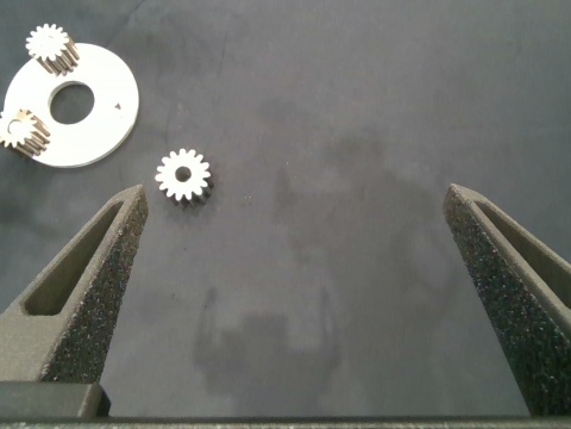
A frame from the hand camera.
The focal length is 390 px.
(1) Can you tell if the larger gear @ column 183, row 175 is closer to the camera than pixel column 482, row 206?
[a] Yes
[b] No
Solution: b
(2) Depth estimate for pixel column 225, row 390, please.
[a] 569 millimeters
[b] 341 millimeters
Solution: b
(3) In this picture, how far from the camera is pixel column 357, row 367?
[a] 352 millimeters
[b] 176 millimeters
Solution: a
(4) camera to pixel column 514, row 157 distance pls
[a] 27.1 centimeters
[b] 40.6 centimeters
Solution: b
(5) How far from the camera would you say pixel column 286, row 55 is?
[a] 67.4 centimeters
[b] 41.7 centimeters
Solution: b
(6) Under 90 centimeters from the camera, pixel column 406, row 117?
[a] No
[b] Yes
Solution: b
